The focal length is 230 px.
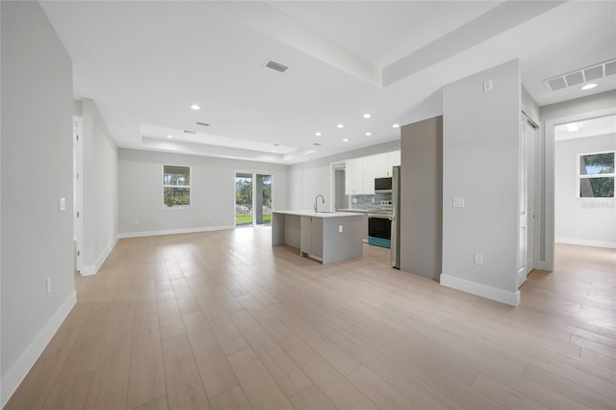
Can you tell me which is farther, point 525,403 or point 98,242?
point 98,242

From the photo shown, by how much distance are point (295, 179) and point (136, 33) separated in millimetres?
7797

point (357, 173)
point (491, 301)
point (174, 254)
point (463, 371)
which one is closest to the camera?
point (463, 371)

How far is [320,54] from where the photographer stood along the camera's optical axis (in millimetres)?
2521

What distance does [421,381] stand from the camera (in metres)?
1.45

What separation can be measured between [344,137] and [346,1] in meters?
3.81

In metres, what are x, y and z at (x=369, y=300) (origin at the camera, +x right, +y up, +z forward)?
(0.70, -1.09, 2.62)

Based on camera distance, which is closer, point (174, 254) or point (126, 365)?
point (126, 365)

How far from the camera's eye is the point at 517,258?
2.49m

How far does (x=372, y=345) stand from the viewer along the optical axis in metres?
1.80

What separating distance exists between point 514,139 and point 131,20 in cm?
387

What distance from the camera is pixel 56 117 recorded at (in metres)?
2.07

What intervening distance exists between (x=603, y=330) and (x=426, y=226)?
178 centimetres

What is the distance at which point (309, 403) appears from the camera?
4.19ft

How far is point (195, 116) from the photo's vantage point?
440 cm

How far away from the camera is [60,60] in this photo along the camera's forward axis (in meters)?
2.21

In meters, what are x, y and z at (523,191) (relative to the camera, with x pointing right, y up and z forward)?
(2.83, 0.18, 3.03)

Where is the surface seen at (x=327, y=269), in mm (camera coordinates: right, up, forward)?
(328, -1065, 3830)

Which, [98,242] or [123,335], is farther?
[98,242]

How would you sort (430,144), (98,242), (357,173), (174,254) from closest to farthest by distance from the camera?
1. (430,144)
2. (98,242)
3. (174,254)
4. (357,173)

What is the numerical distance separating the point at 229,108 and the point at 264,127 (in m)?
1.23

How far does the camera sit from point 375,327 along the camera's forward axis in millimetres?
2068

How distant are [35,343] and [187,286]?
145 cm
